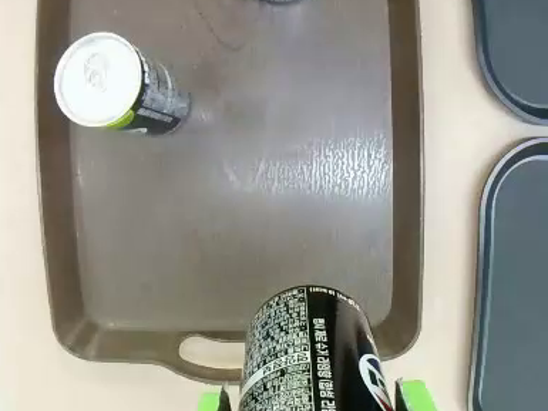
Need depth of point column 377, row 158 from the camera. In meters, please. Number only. 0.378
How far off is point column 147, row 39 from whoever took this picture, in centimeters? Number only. 37.9
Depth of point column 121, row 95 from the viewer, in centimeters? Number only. 26.5
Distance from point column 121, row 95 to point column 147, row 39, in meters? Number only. 0.135
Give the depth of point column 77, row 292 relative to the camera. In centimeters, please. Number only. 39.8
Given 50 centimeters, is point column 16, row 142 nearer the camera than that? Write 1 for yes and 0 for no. 1
